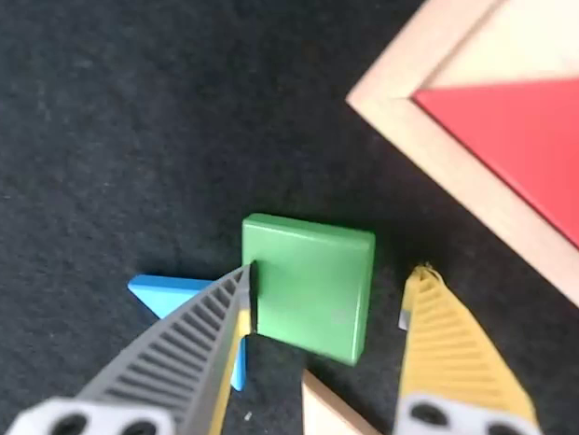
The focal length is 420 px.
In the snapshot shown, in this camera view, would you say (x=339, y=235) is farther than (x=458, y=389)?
Yes

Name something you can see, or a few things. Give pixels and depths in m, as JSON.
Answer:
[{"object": "red triangle", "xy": [519, 135], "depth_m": 0.095}, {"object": "blue triangle", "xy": [170, 291], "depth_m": 0.115}, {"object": "green square", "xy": [309, 293], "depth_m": 0.113}]

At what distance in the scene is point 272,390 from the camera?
12.7 cm

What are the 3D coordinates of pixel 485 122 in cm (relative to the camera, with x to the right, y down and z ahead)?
(4.3, -2.1, 9.4)

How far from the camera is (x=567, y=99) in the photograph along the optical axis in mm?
91

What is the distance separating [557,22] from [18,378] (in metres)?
0.175

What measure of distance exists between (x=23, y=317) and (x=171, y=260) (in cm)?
5.2

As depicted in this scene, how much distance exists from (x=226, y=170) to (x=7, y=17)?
0.062 metres

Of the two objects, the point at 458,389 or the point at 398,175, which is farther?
the point at 398,175

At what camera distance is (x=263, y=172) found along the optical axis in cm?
10.4

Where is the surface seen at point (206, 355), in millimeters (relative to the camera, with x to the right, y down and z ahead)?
(-18, 29, 90)

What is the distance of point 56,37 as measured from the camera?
0.322 feet

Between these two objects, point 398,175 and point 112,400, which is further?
point 398,175

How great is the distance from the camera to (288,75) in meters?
0.097

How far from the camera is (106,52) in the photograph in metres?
0.098

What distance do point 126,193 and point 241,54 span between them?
0.152 ft

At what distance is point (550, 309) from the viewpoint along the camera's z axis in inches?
4.32

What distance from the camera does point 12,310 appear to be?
12.5 centimetres
